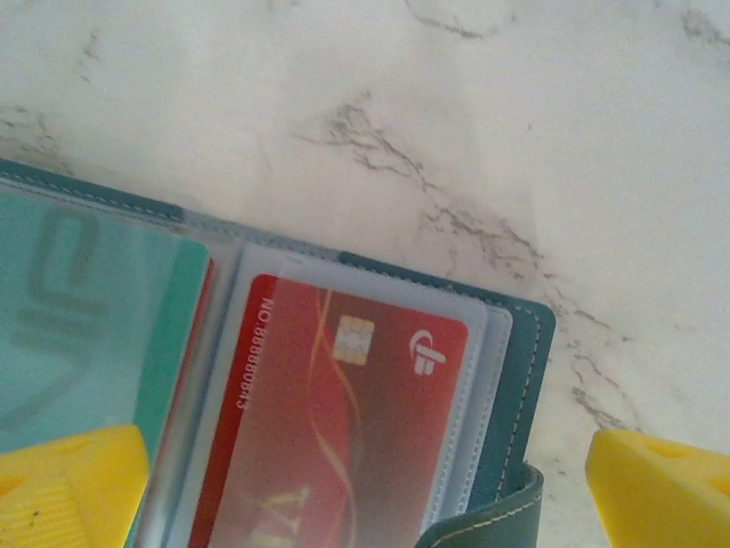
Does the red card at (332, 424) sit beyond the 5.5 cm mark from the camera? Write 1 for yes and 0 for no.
1
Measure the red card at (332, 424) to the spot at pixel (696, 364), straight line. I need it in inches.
3.8 in
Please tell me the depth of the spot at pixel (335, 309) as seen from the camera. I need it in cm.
10.7 cm
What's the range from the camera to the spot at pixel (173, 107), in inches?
4.7 in
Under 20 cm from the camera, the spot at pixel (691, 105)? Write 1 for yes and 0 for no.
1
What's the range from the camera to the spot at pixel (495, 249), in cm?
11.9 cm
